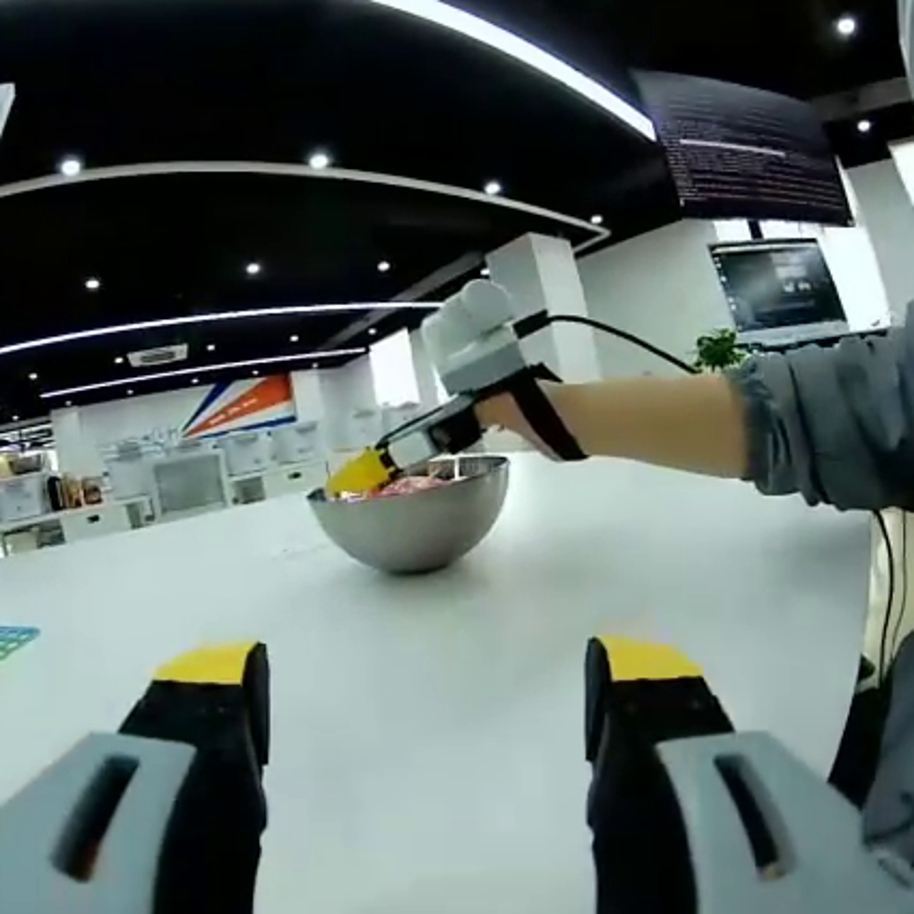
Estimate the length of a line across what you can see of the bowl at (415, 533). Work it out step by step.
Real span: about 15.1 cm
Opposite edges: (334, 541), (502, 498)
Apparent span = sqrt((502 - 334)^2 + (541 - 498)^2) = 173 px
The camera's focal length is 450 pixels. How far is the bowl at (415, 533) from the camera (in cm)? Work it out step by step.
Distance = focal length * real span / apparent span = 450 * 15.1 / 173 = 39.3 cm
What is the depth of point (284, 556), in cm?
54.7
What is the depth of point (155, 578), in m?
0.496
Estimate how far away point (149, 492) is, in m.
2.002
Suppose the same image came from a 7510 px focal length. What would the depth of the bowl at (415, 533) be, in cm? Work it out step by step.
Distance = focal length * real span / apparent span = 7510 * 15.1 / 173 = 655.5 cm
